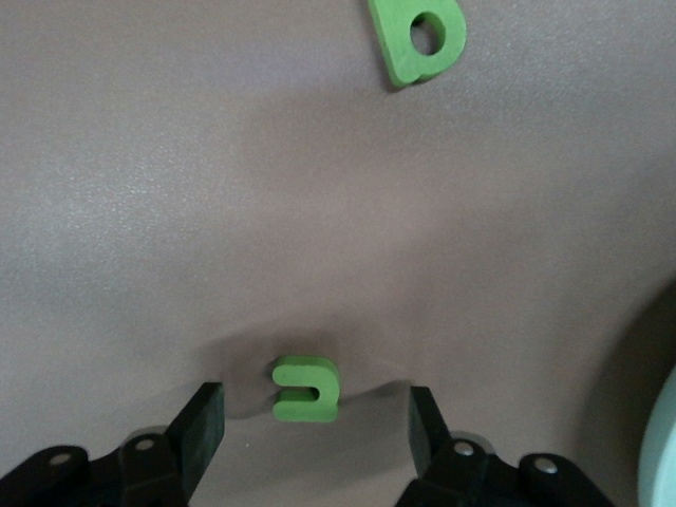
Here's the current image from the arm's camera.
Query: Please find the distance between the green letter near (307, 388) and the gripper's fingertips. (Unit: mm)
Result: Looks like 16 millimeters.
